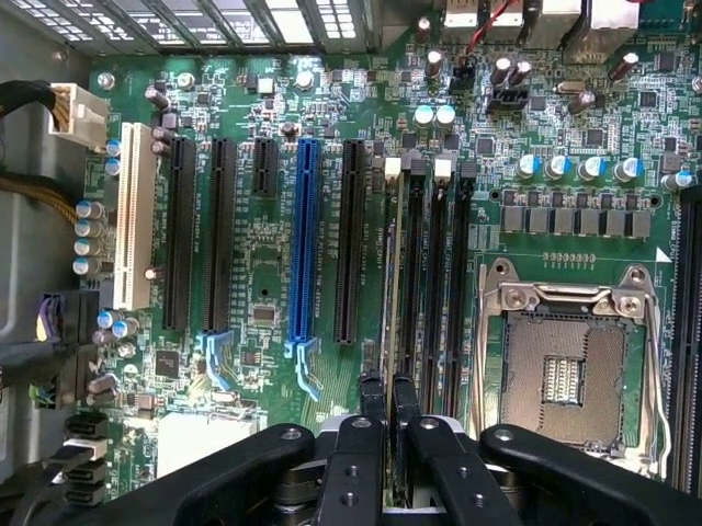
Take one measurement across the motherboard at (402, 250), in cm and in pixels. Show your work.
Physical size ≈ 27.2 cm
Edge pixels: (76, 262), (680, 241)
Size in the image = √((680 - 76)² + (262 - 241)²) = 604 px
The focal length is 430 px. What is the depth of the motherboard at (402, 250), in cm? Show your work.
Distance from the camera = focal length × physical size / size in the image = 430 × 27.2 / 604 = 19.4 cm
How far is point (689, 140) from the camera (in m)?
0.180
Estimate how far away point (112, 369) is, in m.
0.212
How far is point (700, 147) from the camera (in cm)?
17.9
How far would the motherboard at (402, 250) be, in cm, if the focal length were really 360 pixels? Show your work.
Distance from the camera = focal length × physical size / size in the image = 360 × 27.2 / 604 = 16.2 cm
